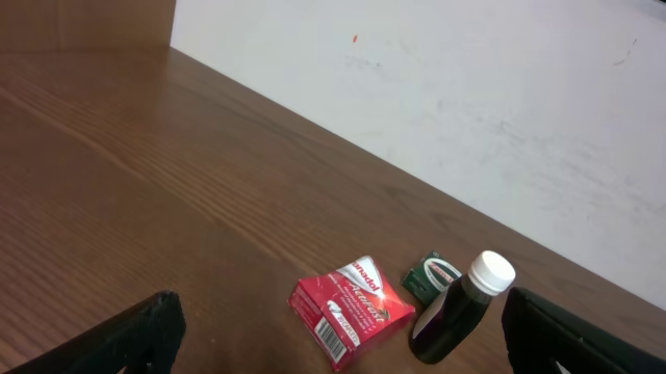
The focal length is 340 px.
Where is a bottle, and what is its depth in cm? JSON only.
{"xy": [452, 316], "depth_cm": 27.4}
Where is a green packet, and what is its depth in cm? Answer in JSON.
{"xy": [433, 274], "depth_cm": 36.3}
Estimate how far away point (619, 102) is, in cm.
47.1
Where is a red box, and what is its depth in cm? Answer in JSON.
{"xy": [346, 301], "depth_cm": 27.2}
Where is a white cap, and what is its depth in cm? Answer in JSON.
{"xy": [491, 273], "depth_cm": 25.6}
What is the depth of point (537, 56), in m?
0.49
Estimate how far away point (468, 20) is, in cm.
49.9
